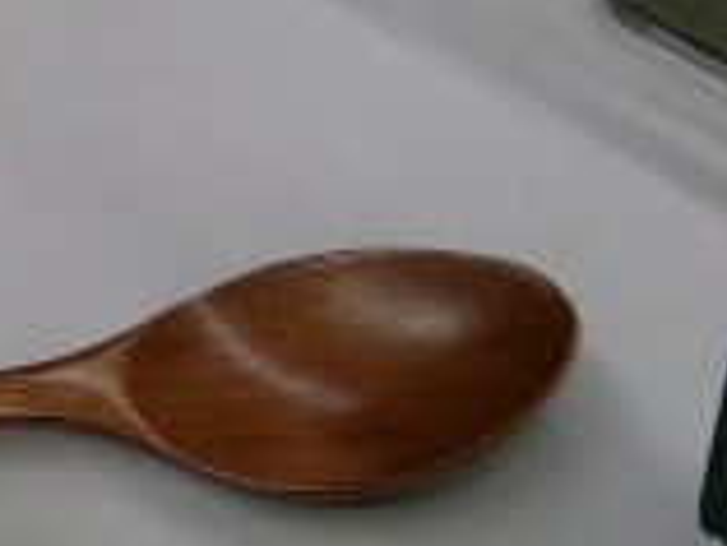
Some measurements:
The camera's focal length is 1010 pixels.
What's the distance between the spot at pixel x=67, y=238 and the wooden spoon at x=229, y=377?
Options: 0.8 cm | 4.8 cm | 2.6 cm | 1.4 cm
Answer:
4.8 cm
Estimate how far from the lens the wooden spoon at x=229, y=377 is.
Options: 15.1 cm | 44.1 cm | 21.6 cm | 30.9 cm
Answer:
15.1 cm
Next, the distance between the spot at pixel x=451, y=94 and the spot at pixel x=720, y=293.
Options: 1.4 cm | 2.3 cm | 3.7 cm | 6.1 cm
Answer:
6.1 cm
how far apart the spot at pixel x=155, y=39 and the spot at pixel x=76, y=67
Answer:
1.8 cm
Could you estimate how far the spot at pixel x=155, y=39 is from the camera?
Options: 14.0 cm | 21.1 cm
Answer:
21.1 cm
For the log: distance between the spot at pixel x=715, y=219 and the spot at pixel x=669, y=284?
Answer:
1.8 cm
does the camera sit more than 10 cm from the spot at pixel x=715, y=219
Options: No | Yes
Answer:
Yes
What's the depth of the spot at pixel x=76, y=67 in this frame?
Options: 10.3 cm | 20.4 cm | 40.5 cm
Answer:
20.4 cm
